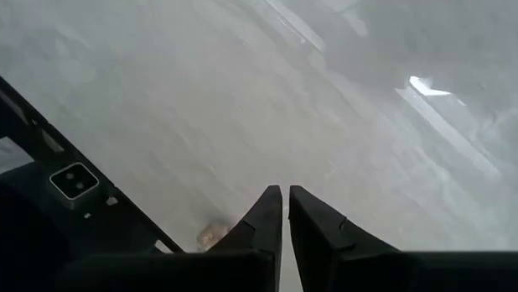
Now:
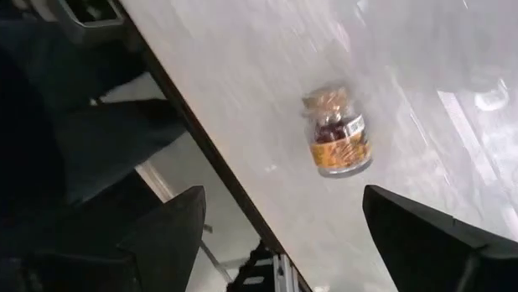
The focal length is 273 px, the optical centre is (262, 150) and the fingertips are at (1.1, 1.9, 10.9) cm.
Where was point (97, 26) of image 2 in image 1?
[82, 194]
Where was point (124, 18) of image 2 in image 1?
[100, 178]
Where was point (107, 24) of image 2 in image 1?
[89, 190]
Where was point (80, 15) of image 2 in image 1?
[70, 192]
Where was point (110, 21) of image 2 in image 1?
[91, 187]
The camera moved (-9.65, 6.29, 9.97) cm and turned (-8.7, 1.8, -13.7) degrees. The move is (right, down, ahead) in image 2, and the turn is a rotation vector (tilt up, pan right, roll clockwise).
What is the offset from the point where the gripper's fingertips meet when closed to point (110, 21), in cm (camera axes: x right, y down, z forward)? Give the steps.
Match in image 1: (91, 187)
Lens distortion: small
Without the rotation = (91, 187) rotated by (8.7, -1.8, 13.7) degrees = (79, 103)
Disparity in y = 103 - 21 = 82 px
Pixels from centre = 103 - 150 = -47 px
Depth = (focal length · move down - pixels from centre · move ahead) / disparity = (273 · 6.29 - (-47) · 9.97) / 82 = (1717.17 - (-468.59)) / 82 = 2185.76 / 82 = 26.7 cm
Right of the camera ≈ -15.1 cm
Down from the camera ≈ -12.8 cm
Offset = (right, down, depth) - fingertips = (-15.1, -12.8, 26.7) - (1.1, 1.9, 10.9) = (-16.2, -14.7, 15.8) cm
Between the fingers? no
